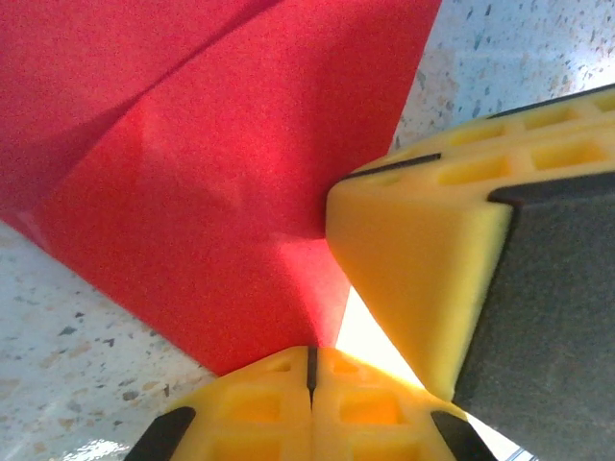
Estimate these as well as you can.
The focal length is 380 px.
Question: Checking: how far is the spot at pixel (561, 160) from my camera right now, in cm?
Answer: ~5.5 cm

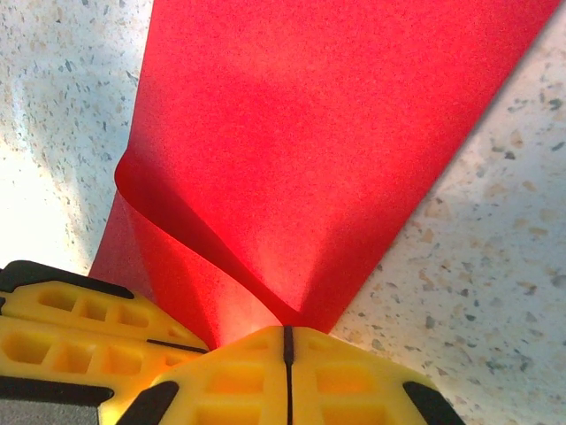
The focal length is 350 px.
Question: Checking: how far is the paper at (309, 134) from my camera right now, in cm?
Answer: ~8.5 cm

